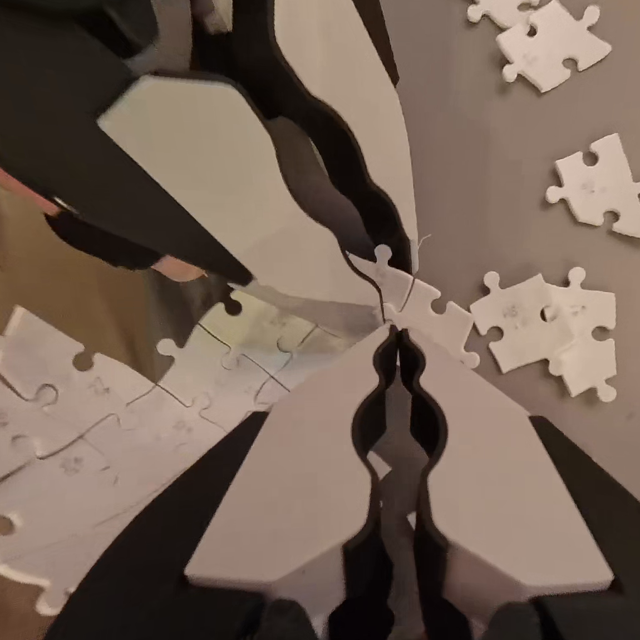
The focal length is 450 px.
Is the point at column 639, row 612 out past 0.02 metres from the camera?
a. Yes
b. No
a
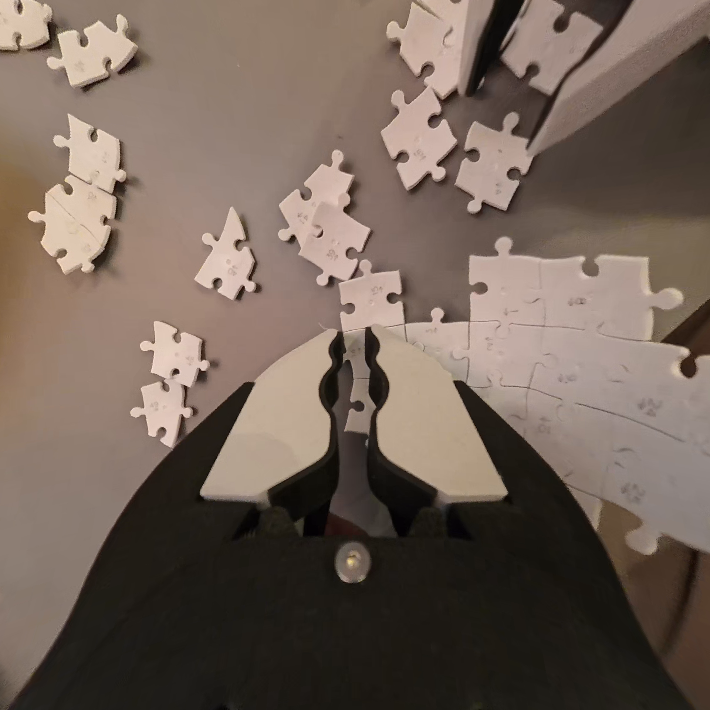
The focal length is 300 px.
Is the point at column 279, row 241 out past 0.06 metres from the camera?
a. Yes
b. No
a
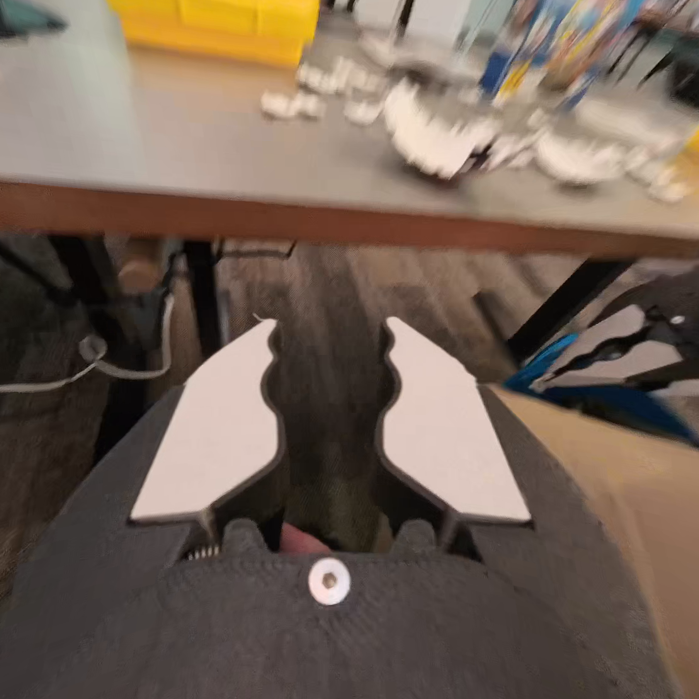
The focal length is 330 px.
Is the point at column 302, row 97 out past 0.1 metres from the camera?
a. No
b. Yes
b
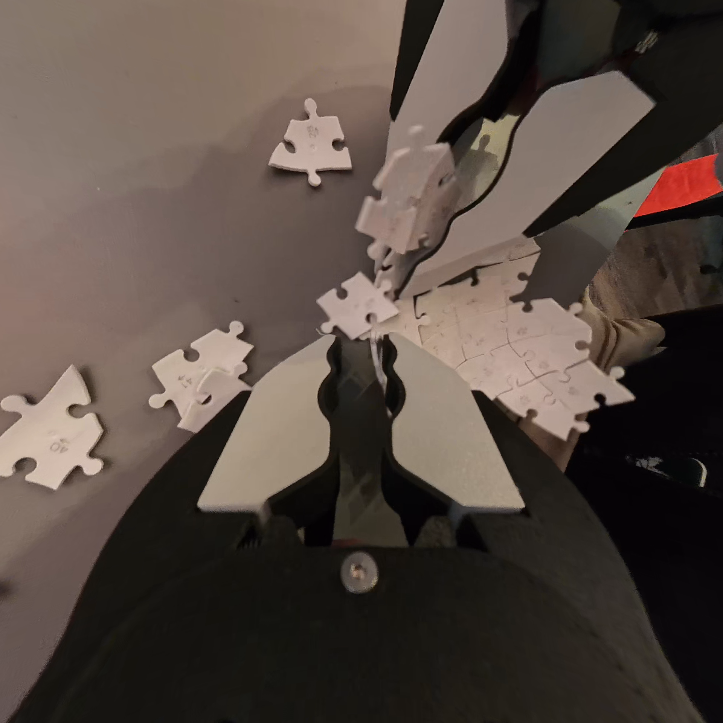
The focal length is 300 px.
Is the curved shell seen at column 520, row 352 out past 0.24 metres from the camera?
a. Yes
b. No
b
